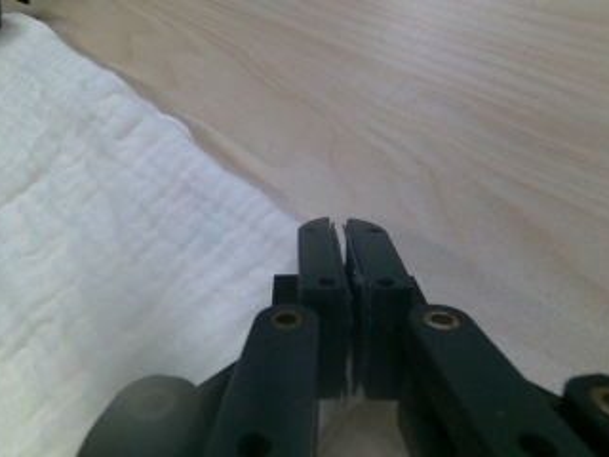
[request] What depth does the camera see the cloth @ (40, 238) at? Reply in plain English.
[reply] The scene depth at the cloth @ (40, 238) is 139 millimetres.
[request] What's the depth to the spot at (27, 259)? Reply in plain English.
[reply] The spot at (27, 259) is at a depth of 134 millimetres.
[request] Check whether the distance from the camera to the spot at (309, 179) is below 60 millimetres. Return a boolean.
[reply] false
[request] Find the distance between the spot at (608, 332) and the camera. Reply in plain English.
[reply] The camera sees the spot at (608, 332) at a depth of 92 millimetres.
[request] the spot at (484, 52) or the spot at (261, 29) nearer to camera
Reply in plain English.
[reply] For the spot at (484, 52) versus the spot at (261, 29), closer to the camera is the spot at (484, 52).
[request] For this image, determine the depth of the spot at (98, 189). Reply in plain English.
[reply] The distance between the camera and the spot at (98, 189) comes out to 147 millimetres.
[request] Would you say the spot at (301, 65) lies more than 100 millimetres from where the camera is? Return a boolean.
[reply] true
